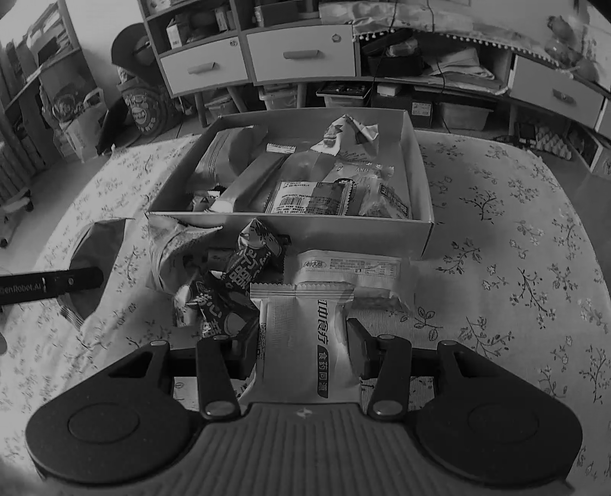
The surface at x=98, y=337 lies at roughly 21.9 centimeters from the camera.
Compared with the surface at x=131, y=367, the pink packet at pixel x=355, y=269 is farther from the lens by 12.3 centimeters.
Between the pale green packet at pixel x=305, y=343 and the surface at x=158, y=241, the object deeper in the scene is the surface at x=158, y=241.
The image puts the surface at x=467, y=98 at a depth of 76.8 centimeters.
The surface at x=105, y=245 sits 20.6 centimeters from the camera.
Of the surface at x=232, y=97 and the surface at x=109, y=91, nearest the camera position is the surface at x=232, y=97.
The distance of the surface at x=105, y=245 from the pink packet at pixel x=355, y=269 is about 21.0 centimeters.
